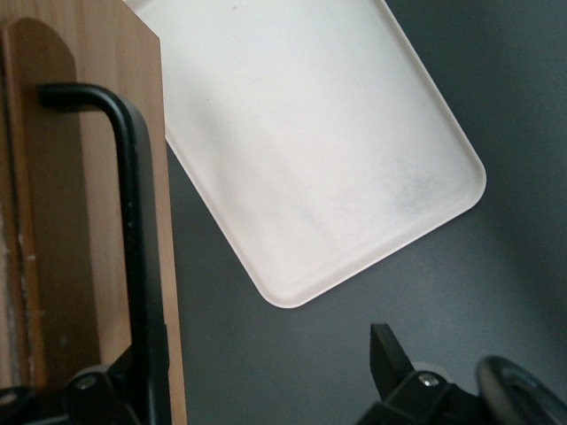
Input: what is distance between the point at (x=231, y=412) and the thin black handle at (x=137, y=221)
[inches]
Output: 14.5
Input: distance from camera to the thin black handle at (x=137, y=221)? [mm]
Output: 113
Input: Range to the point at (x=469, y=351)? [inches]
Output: 14.5
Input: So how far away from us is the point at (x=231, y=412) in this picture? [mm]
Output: 398
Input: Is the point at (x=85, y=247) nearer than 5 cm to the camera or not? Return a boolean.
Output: False
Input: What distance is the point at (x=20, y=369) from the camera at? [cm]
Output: 10.6
